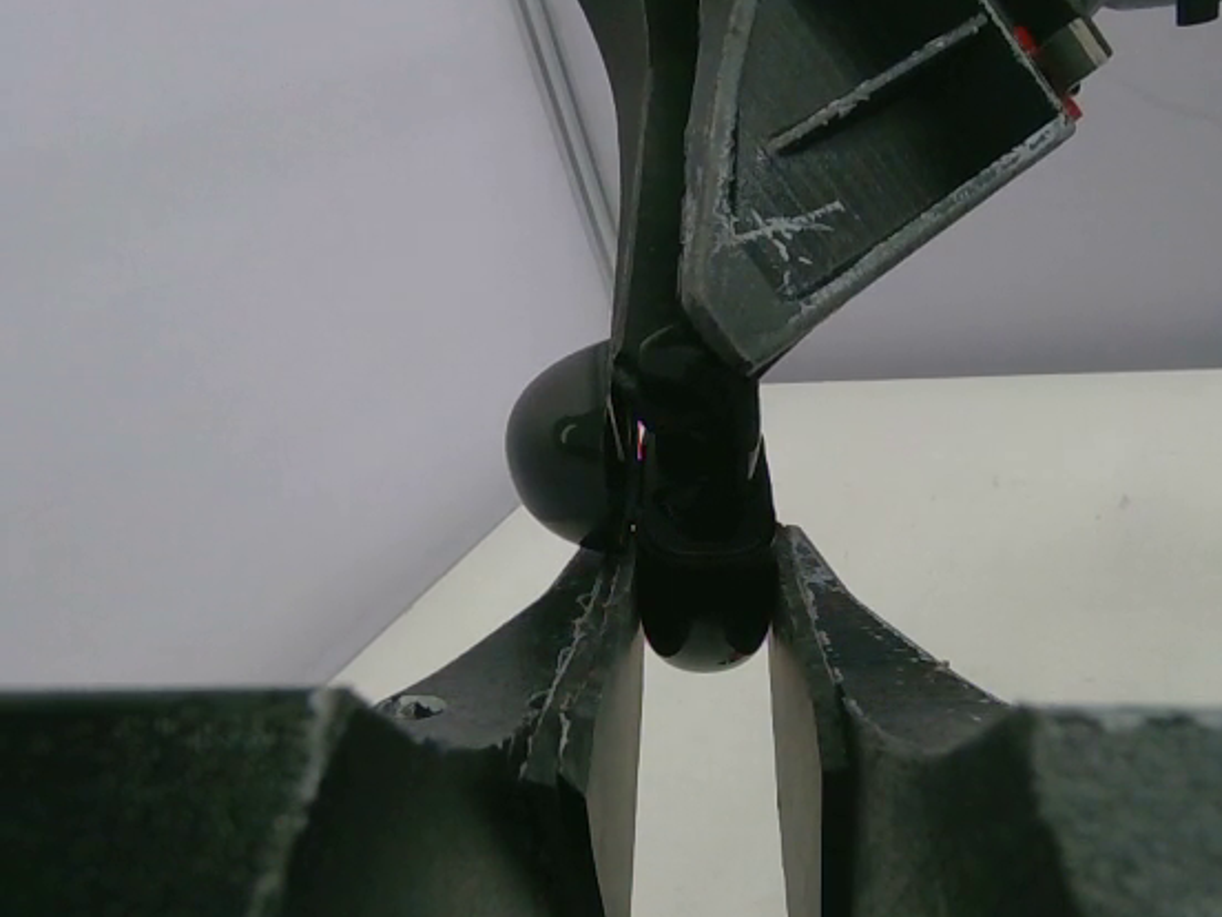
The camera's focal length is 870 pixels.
* **true distance the charging case near (705, 608) to the black dome near (556, 446) (centimetres):** 3.1
* **the black dome real-world length (centimetres):** 2.6
* **the charging case range from camera (centimetres):** 12.2
